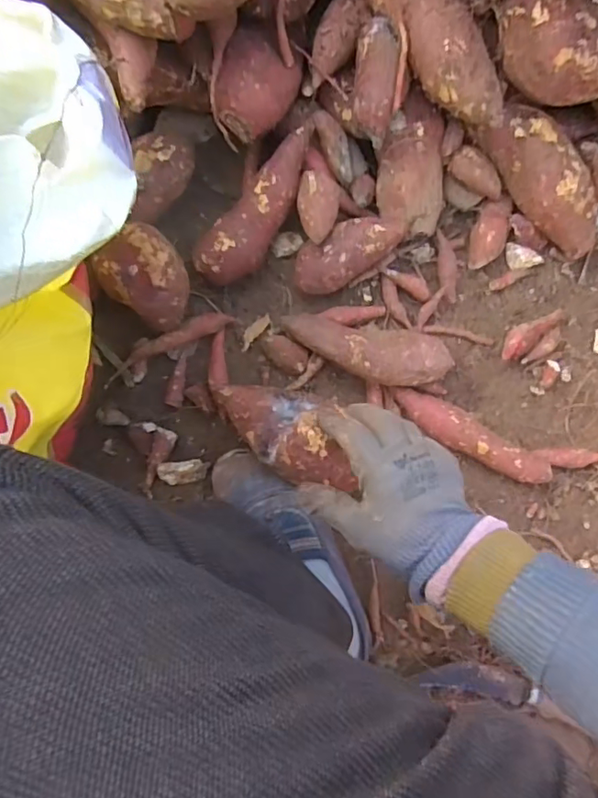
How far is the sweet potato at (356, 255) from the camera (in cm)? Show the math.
Edge pixels: (296, 286), (401, 222)
Physical span ≈ 12.1 cm
Span in the image = sqrt((401 - 296)^2 + (286 - 222)^2) = 123 px
Focal length ≈ 550 px
Depth = focal length * physical span / span in the image = 550 * 12.1 / 123 = 54.1 cm
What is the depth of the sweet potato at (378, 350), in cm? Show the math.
Edge pixels: (284, 330), (453, 359)
Physical span ≈ 16.9 cm
Span in the image = sqrt((453 - 284)^2 + (359 - 330)^2) = 171 px
Depth = focal length * physical span / span in the image = 550 * 16.9 / 171 = 54.4 cm
